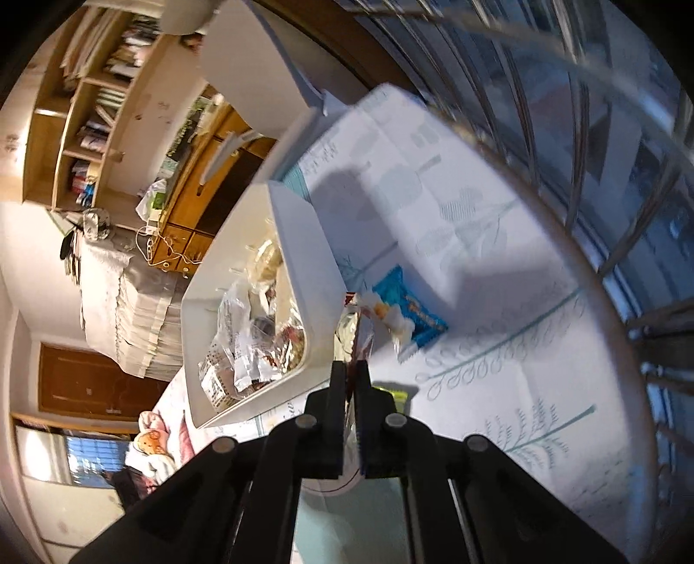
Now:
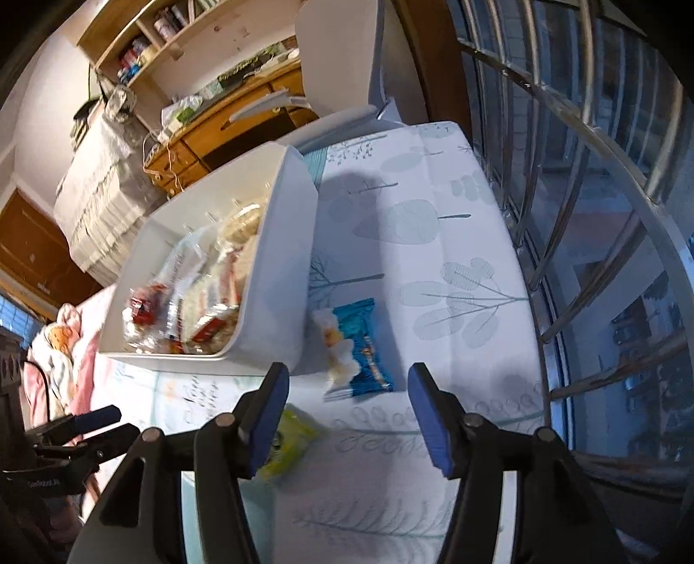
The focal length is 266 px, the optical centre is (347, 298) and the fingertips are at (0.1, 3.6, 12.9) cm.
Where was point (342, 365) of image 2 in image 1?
[399, 327]
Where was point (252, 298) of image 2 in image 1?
[305, 313]
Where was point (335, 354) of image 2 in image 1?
[389, 322]
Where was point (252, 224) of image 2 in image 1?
[274, 258]
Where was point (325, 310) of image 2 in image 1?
[366, 293]
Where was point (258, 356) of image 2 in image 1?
[330, 353]
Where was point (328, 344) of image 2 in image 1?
[381, 317]
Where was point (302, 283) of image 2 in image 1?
[339, 281]
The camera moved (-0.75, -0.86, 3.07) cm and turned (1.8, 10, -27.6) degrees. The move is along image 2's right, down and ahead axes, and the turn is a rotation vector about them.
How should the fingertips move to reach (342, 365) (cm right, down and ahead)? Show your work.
In image 1: (399, 327)
Lens distortion: small
With the camera's turn undone = (399, 327) rotated by (-1.8, -10, 27.6) degrees = (333, 344)
Parallax in y = 344 - 365 = -21 px
Pixels from centre = 344 - 298 = 46 px
Depth = (focal length × move down - pixels from centre × move ahead) / parallax = (266 × (-0.86) - 46 × 3.07) / (-21) = (-228.76 - 141.22) / (-21) = -369.98 / (-21) = 17.6 cm
Right of the camera ≈ -0.3 cm
Down from the camera ≈ 4.6 cm
From the fingertips = (right, down, depth) - fingertips = (-0.3, 4.6, 17.6) - (0.1, 3.6, 12.9) = (-0.4, 1.0, 4.7) cm
Is that point where the fingertips would close? no
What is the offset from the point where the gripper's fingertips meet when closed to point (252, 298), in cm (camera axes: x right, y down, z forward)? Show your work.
In image 1: (305, 313)
Lens distortion: too large to triangulate
Estimated depth ≈ 15.8 cm
Right of the camera ≈ -5.9 cm
Down from the camera ≈ 0.0 cm
From the fingertips = (right, down, depth) - fingertips = (-5.9, 0.0, 15.8) - (0.1, 3.6, 12.9) = (-6.0, -3.6, 2.9) cm
Is that point where the fingertips would close? no
